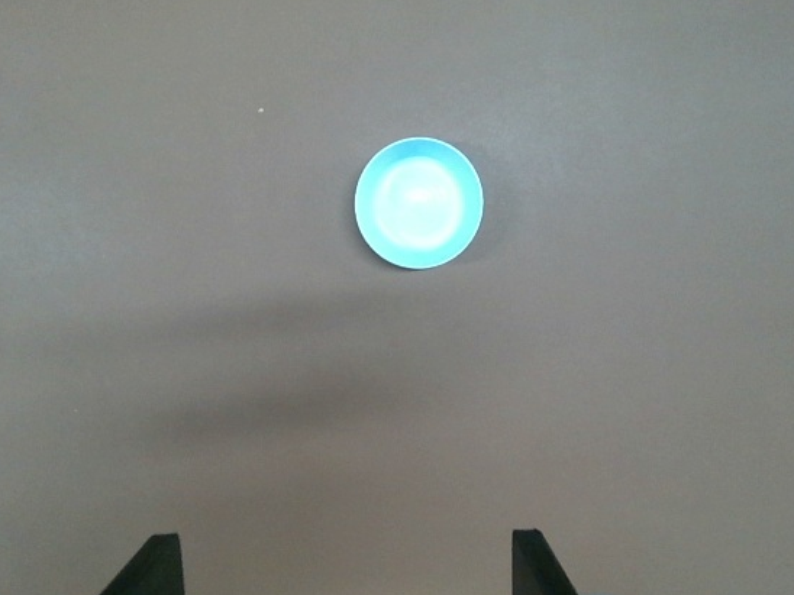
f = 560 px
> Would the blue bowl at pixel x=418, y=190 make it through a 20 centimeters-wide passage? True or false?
true
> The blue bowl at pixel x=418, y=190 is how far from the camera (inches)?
22.1
